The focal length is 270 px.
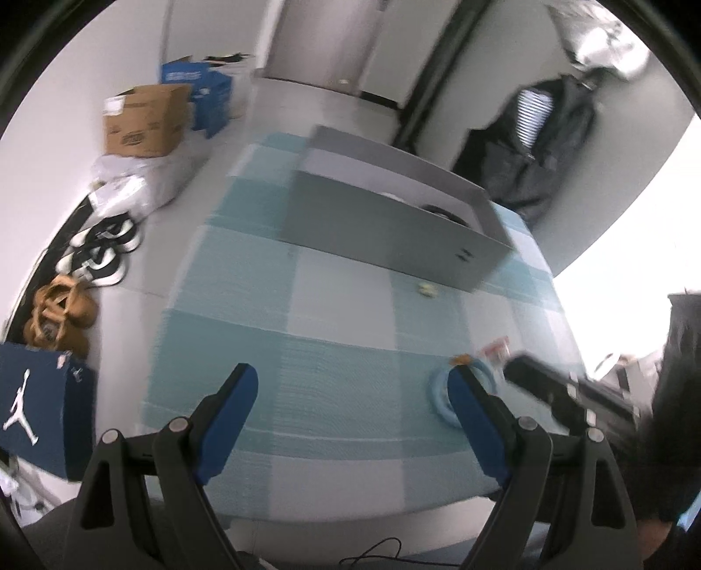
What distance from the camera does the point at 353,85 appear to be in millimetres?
1786

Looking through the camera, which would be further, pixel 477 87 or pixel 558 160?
pixel 477 87

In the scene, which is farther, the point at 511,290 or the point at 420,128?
the point at 420,128

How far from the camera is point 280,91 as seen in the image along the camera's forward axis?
150.3 cm

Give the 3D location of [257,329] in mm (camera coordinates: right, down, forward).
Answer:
(-56, 18, 154)

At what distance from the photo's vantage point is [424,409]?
0.520 ft

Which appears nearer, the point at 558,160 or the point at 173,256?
the point at 558,160

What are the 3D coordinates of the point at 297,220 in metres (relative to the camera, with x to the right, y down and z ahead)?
(-0.037, -0.054, 0.180)

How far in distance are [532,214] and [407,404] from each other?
50.3 centimetres

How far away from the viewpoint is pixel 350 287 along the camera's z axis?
194 millimetres

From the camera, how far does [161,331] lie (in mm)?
129

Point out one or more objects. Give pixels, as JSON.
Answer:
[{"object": "pale blue ring-shaped bracelet", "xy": [444, 397]}]

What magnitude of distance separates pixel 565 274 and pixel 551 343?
267 mm

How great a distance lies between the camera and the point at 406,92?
1.81m

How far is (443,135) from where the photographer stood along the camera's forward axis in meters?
1.06

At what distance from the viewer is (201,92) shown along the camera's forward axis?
70.8 centimetres

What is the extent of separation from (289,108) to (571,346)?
1779 millimetres

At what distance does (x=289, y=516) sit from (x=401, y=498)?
0.207 ft
